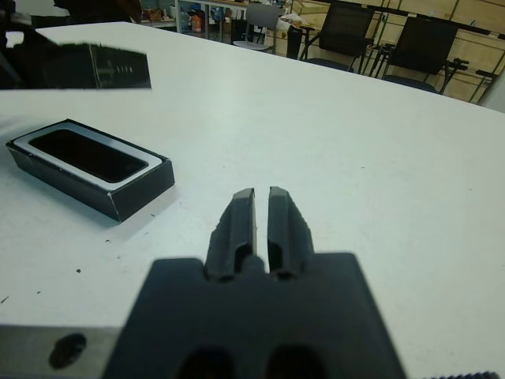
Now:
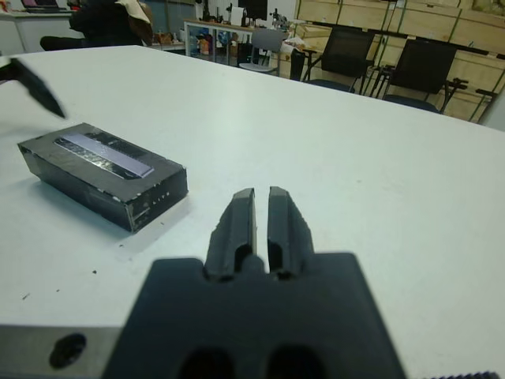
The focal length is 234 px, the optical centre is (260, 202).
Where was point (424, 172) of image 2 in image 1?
[427, 157]
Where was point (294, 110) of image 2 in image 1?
[292, 90]
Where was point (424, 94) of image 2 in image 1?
[423, 74]
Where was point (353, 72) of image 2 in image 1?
[351, 51]
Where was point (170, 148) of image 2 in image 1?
[159, 132]
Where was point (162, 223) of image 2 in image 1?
[152, 214]
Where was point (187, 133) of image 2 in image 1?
[178, 116]
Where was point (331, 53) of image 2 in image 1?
[329, 30]
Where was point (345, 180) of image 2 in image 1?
[345, 166]
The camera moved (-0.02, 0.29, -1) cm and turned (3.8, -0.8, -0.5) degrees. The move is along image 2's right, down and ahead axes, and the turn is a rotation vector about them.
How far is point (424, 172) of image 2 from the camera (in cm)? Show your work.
Same point in image 1: (427, 157)
Lens distortion: small
With the camera's turn undone = (427, 157) rotated by (-3.8, 0.8, 0.5) degrees = (431, 174)
Disparity in x = 431 - 424 = 7 px, too small to triangulate
Depth by eye ~ 27.0 cm
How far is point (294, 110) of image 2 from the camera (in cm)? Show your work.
Same point in image 1: (292, 90)
Lens distortion: small
With the camera's turn undone = (292, 90) rotated by (-3.8, 0.8, 0.5) degrees = (295, 109)
Disparity in x = 295 - 294 = 1 px, too small to triangulate
Depth by eye ~ 40.5 cm
